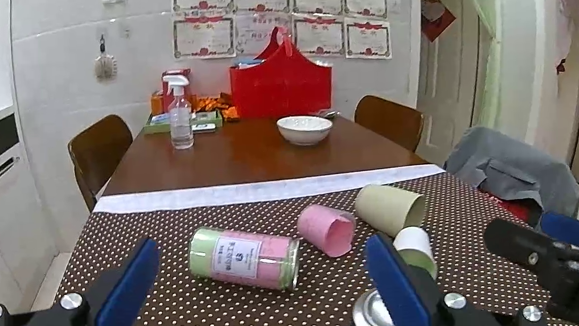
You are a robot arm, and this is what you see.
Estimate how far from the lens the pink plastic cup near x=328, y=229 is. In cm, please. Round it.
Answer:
Looks like 40 cm.
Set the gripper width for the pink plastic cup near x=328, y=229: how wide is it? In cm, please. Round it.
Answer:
It measures about 6 cm.
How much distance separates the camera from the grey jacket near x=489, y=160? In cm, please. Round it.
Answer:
74 cm, roughly.
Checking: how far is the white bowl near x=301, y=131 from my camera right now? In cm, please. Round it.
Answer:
Estimated at 85 cm.
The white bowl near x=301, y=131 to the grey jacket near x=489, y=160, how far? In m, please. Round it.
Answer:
roughly 0.61 m
